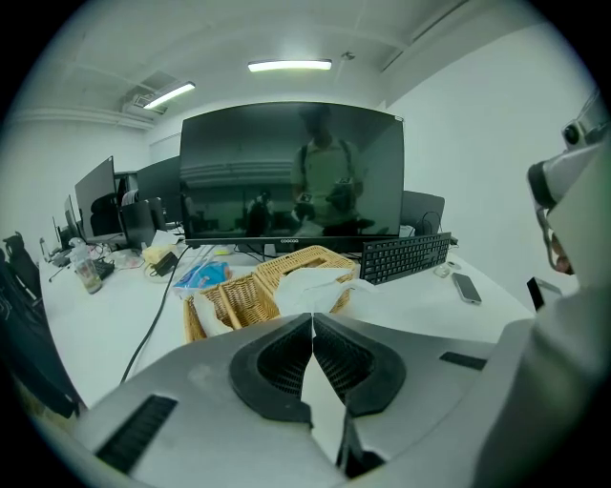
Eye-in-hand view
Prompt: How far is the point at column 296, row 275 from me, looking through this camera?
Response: Around 0.211 m.

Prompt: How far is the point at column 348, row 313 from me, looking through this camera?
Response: Around 0.292 m.

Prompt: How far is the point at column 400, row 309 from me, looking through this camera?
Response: Around 0.289 m.

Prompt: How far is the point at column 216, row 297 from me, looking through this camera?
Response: Around 0.229 m.

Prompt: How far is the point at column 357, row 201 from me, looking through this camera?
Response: Around 0.343 m.

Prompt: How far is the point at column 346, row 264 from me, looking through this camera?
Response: Around 0.292 m.

